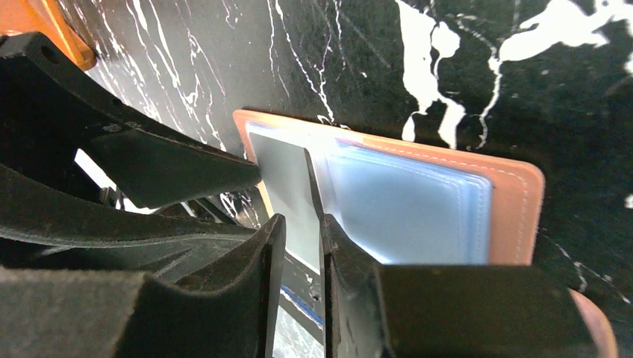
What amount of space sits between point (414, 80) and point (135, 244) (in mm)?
115

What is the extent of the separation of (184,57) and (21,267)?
0.153 metres

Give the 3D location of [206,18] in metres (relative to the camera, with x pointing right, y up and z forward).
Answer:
(-0.057, 0.084, 0.165)

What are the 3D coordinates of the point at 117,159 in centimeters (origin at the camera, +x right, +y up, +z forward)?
(-9.9, 1.1, 15.9)

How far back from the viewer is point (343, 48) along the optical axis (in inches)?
4.37

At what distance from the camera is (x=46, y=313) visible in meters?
0.031

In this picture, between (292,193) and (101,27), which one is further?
(101,27)

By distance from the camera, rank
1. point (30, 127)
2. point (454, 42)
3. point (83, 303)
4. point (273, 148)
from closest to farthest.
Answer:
point (83, 303) → point (454, 42) → point (30, 127) → point (273, 148)

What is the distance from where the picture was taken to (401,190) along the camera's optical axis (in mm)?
117

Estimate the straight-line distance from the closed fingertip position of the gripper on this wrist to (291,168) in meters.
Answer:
0.032

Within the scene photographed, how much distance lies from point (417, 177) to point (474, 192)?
1.9 cm

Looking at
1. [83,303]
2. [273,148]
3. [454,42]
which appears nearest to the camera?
[83,303]

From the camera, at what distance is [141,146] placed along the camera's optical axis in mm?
158

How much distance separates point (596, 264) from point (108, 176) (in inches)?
7.91

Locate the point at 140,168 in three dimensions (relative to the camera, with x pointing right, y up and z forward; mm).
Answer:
(-91, 7, 166)

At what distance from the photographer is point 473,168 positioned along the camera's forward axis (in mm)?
95

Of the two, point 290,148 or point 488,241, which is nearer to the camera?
point 488,241

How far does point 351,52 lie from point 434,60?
30 mm

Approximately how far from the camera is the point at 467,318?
3.1cm

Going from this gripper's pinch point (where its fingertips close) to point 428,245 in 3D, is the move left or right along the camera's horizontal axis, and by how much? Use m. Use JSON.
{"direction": "right", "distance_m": 0.049}

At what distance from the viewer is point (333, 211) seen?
0.158 m

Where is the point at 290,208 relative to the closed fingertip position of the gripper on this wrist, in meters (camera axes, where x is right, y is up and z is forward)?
(-0.008, 0.002, 0.042)

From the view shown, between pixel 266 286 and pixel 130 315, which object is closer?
pixel 130 315

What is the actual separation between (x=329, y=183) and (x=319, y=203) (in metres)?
0.019

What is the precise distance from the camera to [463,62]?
8.5 cm

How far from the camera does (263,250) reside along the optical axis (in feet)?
0.330

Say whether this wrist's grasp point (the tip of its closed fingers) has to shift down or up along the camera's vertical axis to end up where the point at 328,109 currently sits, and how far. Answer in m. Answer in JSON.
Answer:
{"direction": "up", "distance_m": 0.048}
